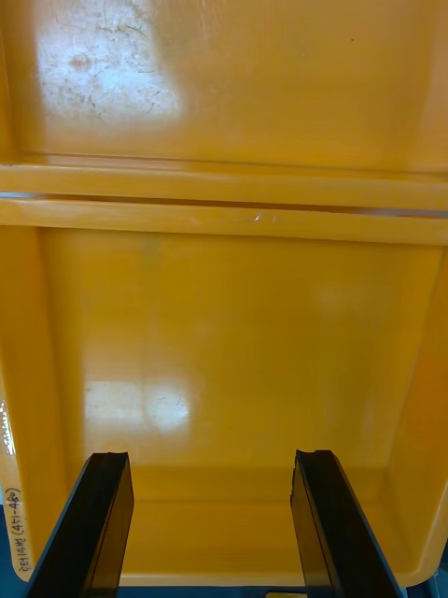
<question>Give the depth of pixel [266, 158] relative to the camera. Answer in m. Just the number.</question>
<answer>0.250</answer>
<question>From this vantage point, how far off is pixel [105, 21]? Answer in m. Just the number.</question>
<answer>0.221</answer>
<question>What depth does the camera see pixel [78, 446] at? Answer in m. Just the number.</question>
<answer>0.326</answer>
